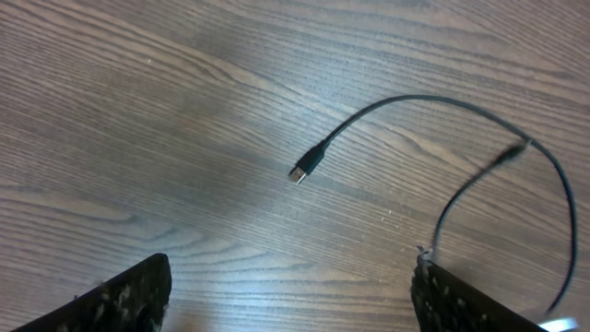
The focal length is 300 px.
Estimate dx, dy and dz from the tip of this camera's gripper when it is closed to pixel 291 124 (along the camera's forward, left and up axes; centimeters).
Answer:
(19.0, 0.3, 7.3)

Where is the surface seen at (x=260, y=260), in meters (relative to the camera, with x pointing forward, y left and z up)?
(0.307, 0.036, -0.096)

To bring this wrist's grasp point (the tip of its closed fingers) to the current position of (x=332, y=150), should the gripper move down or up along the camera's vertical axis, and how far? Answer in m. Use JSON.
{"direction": "up", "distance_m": 0.049}

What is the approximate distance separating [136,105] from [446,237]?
1.131 ft

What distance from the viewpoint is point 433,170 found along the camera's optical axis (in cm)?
31.6

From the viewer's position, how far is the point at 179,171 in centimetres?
27.8

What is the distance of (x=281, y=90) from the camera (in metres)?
0.278

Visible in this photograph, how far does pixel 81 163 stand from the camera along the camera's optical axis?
26.4 cm

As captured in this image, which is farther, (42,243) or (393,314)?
(393,314)

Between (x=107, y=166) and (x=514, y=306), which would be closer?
(x=107, y=166)

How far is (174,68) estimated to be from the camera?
0.261 metres

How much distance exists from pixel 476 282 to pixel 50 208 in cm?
45.6

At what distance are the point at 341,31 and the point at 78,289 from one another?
1.146ft

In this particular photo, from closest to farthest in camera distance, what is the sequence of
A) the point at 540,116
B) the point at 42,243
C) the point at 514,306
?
the point at 42,243, the point at 540,116, the point at 514,306

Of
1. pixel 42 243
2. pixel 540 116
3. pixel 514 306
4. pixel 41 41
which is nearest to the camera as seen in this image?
pixel 41 41

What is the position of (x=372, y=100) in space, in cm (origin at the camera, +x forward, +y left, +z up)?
(29.2, -7.5, 6.4)

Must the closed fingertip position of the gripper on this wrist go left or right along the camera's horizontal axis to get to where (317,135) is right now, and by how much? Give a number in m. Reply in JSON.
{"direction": "right", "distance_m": 0.022}

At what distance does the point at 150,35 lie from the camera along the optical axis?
0.830 feet

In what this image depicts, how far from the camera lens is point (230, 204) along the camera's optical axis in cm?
29.1

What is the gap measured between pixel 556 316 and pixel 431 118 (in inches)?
12.62

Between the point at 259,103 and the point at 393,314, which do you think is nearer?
the point at 259,103

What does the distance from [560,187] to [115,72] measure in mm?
482

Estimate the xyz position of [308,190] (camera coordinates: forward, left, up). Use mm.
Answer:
(300, -13, -24)

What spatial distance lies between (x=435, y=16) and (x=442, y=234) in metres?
0.228

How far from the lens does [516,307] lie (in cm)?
37.0

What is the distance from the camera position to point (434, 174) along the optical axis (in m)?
0.318

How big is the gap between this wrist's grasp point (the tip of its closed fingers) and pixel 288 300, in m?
0.251
